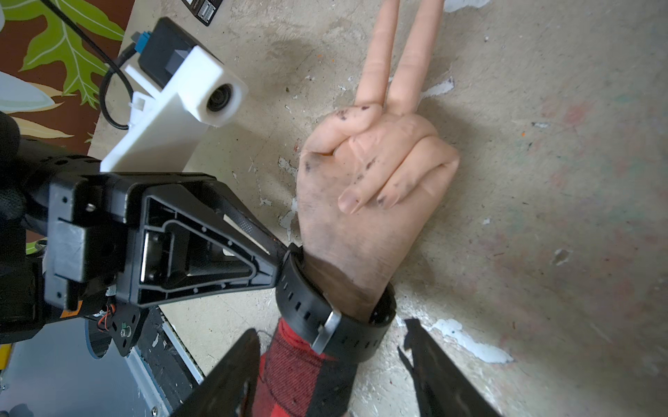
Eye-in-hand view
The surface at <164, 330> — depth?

approximately 0.288 metres

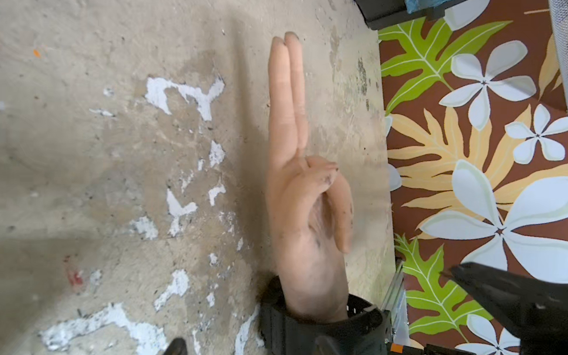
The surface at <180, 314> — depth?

approximately 0.147 metres

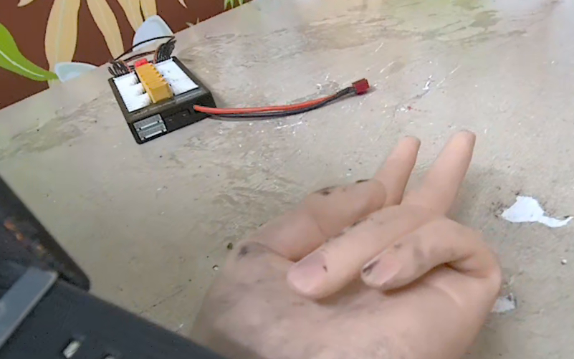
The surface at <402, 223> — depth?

approximately 0.141 metres

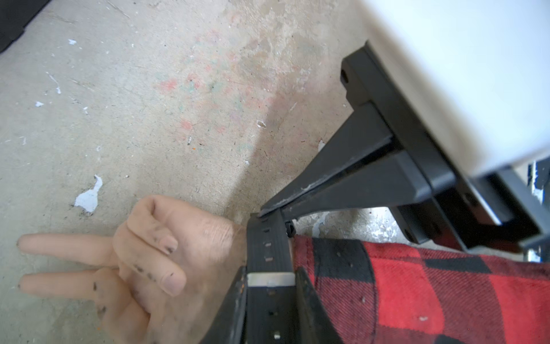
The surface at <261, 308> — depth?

approximately 0.079 metres

